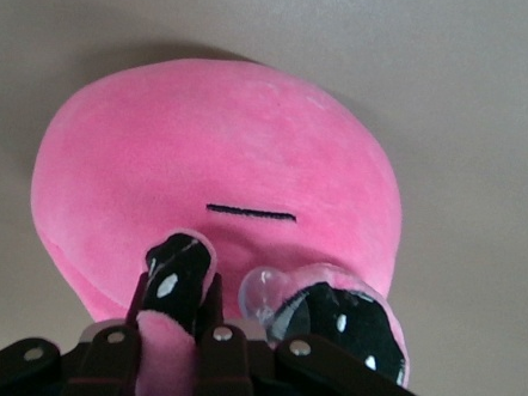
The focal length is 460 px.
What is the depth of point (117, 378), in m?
0.095
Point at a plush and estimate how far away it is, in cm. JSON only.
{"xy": [225, 166], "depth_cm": 19.1}
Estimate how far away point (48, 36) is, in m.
0.270
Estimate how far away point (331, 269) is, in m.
0.158
